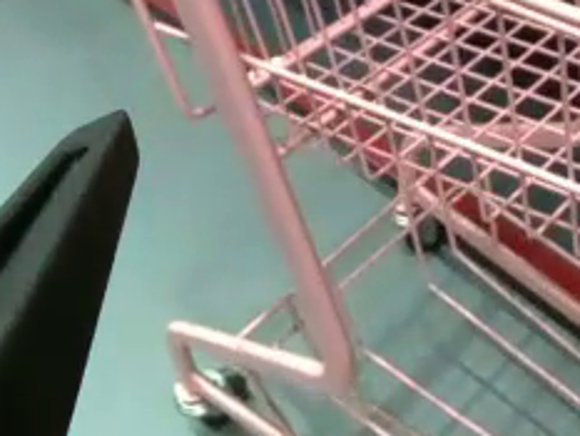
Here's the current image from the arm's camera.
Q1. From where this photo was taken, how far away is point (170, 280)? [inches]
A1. 44.7 in.

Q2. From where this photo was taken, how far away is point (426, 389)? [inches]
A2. 37.4 in.

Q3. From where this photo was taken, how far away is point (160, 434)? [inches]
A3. 38.8 in.

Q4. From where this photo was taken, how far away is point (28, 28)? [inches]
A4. 63.4 in.

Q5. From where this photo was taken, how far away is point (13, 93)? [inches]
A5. 58.3 in.

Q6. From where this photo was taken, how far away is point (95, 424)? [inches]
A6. 39.7 in.

